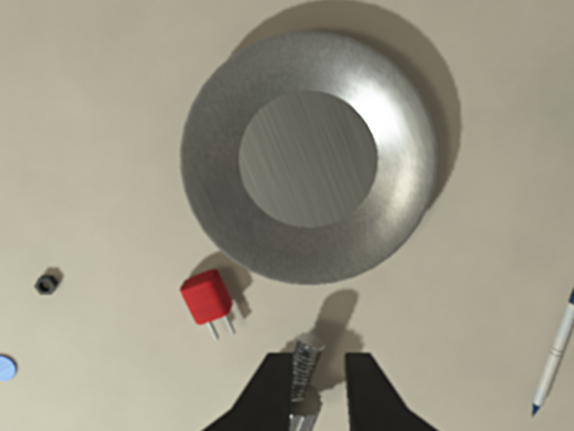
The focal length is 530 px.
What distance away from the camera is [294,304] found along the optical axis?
0.387m

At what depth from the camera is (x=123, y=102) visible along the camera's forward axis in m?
0.351

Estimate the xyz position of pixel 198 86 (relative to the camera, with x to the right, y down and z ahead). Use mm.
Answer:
(-57, -84, 346)

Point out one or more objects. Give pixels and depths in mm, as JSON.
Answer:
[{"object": "pen", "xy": [557, 348], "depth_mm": 379}, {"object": "nut", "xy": [43, 288], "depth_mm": 390}, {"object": "plug", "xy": [208, 299], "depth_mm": 365}, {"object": "coin", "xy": [2, 367], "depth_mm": 411}, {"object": "plate", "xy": [308, 158], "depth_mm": 352}, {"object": "bolt", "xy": [302, 374], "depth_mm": 367}]

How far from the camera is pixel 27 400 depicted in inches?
16.56

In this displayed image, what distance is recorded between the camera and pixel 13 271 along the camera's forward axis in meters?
0.390

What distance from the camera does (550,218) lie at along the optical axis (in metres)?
0.359

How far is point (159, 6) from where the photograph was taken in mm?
333

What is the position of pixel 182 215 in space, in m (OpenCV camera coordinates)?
(-0.072, 0.000, 0.372)

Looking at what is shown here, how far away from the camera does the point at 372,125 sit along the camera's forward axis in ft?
1.123

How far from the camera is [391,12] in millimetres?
326
